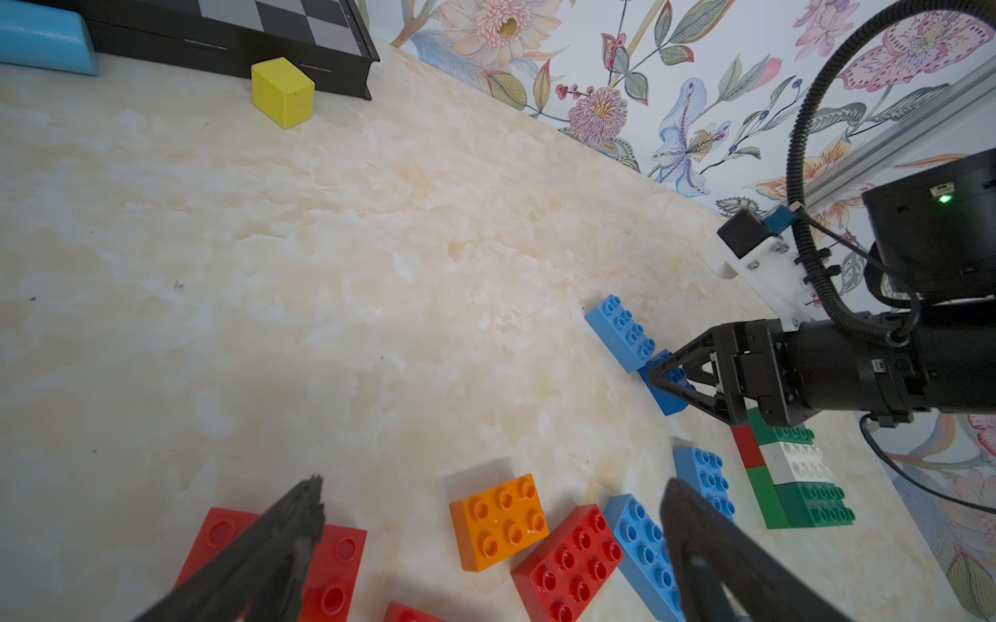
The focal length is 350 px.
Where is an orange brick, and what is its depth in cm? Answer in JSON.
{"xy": [499, 521], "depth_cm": 18.6}
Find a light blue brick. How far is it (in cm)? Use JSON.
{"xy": [696, 465], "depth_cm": 27.5}
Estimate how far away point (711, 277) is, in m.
0.50
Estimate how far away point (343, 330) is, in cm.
21.4
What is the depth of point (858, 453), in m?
0.46
